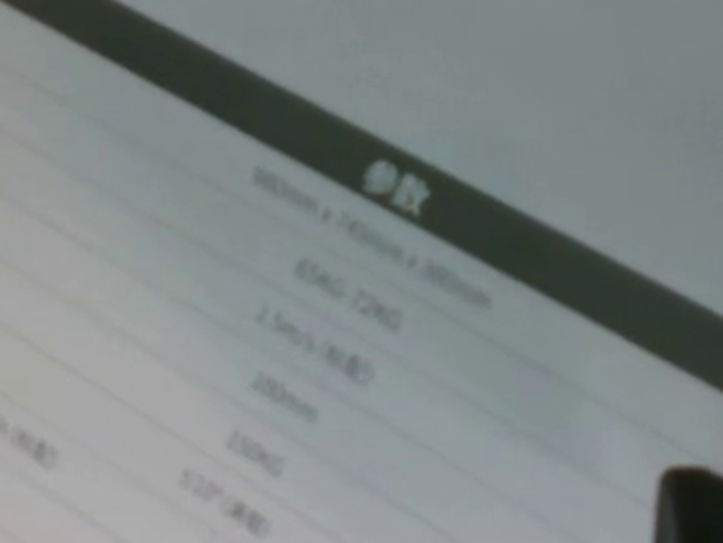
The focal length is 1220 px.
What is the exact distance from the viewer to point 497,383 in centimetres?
14.8

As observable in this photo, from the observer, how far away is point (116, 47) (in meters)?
0.17

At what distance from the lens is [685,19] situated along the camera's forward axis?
14.5 centimetres

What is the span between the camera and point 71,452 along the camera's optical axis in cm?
16.8

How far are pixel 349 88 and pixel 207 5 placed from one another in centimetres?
2.5

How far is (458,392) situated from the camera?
0.492 feet

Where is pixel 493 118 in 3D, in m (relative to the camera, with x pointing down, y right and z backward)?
(-0.019, 0.016, -0.152)

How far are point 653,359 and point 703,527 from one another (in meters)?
0.04

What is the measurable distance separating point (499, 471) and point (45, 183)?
7.6cm

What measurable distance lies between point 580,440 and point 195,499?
0.05 metres

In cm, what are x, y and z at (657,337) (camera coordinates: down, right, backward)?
(0.8, 3.5, -14.2)

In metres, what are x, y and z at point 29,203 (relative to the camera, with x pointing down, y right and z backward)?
(-0.010, -0.047, -0.176)

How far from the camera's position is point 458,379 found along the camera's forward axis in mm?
150

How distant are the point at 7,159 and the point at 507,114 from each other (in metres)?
0.07

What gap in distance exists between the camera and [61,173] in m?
0.17

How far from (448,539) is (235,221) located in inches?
1.95

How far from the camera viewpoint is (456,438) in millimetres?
149

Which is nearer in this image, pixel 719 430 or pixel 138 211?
pixel 719 430

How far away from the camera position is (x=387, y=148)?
157mm
